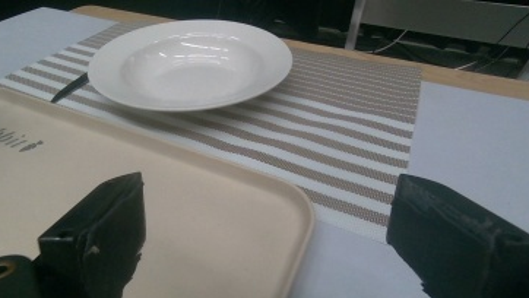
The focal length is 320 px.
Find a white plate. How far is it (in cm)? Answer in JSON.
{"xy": [186, 65], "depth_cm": 38.5}
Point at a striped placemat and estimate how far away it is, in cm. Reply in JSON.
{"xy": [320, 133], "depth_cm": 29.5}
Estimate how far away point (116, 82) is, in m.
0.318
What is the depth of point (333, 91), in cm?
35.0
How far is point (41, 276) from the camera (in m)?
0.064
